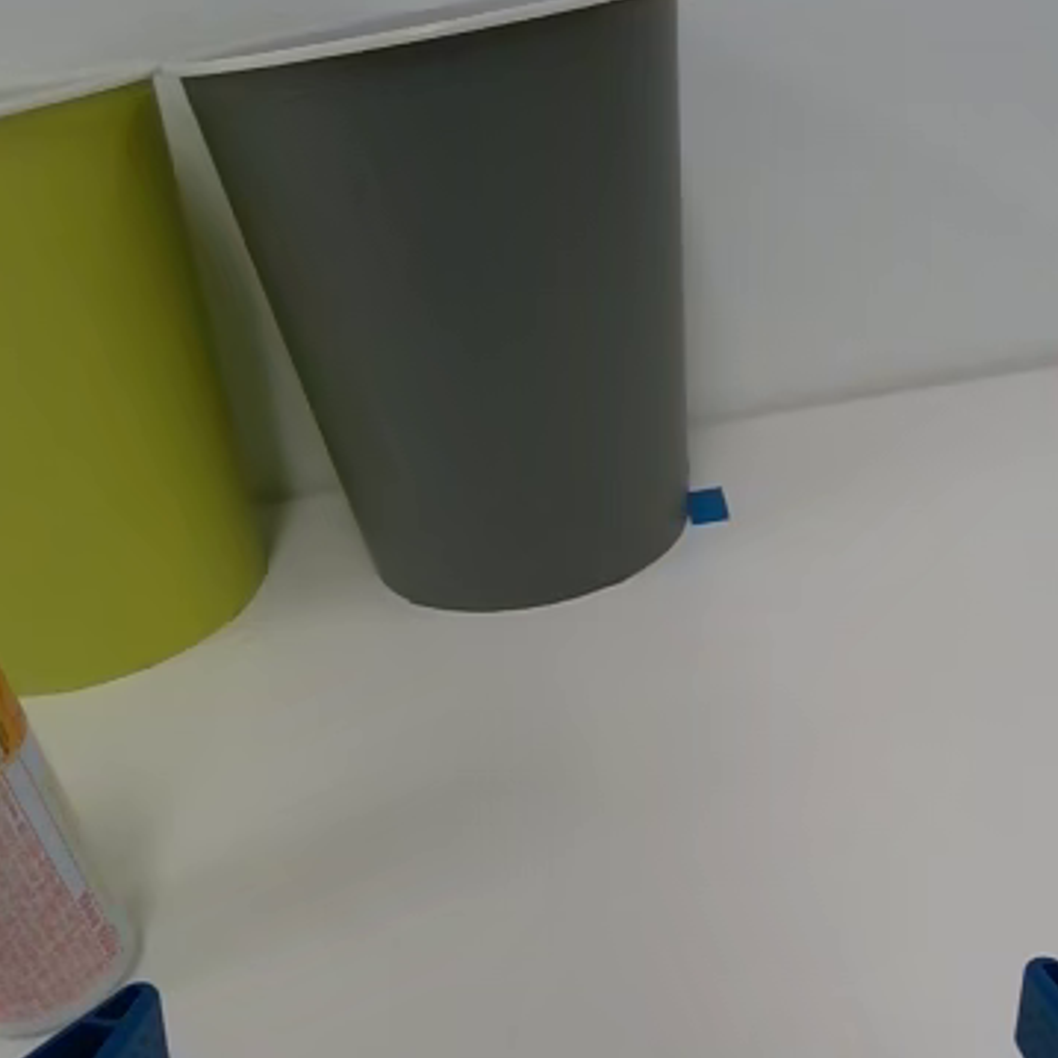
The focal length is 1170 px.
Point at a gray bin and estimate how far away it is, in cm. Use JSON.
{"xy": [467, 302], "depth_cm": 42.2}
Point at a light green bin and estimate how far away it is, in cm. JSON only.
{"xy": [42, 390], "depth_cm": 44.7}
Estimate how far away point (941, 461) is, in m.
0.57
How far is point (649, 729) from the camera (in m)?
0.42
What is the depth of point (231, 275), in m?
0.59
